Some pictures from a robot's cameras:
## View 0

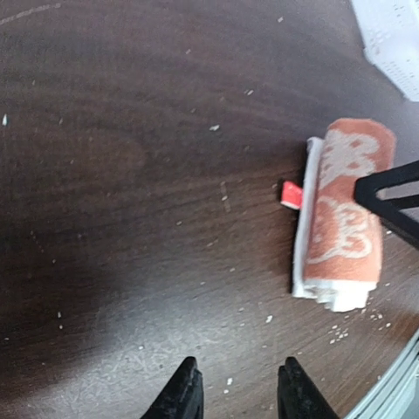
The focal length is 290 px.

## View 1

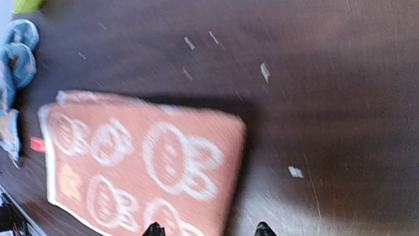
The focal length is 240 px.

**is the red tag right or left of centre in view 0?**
Right

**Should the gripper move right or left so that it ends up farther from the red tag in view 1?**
Right

